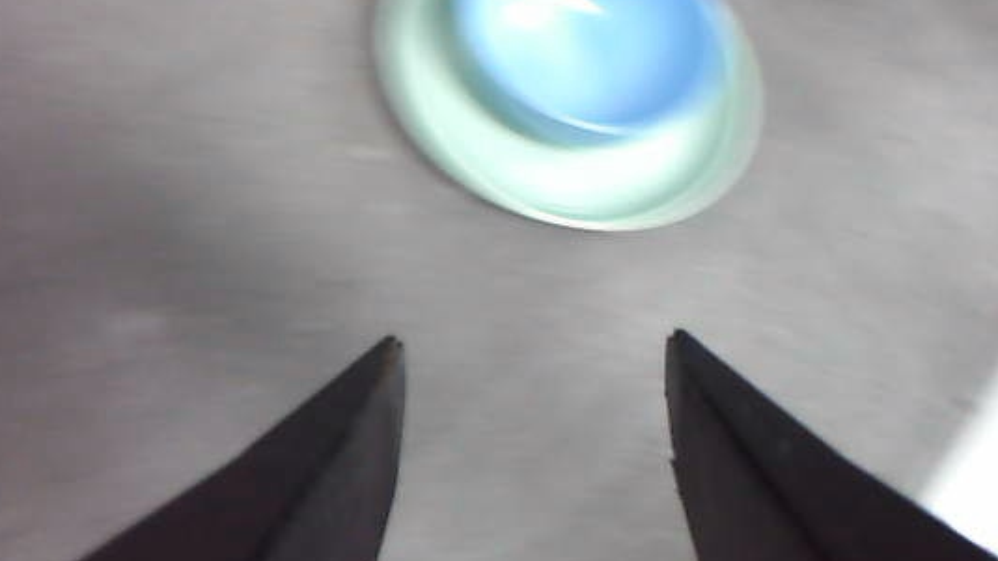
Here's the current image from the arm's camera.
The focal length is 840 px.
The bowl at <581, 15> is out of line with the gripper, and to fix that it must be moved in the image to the left.
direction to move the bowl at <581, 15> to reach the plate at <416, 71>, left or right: left
